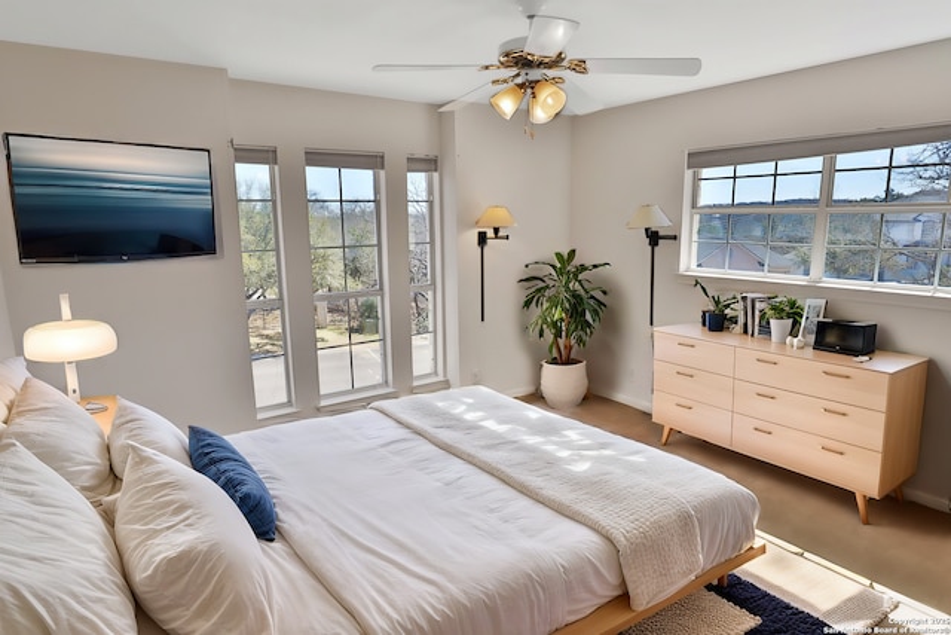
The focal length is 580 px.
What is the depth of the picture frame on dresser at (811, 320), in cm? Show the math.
Opposite edges: (817, 298), (806, 345)
Actual span: about 27.9 cm
Span in the image = sqrt((817 - 806)^2 + (345 - 298)^2) = 48 px
Depth = focal length * actual span / span in the image = 580 * 27.9 / 48 = 337.1 cm
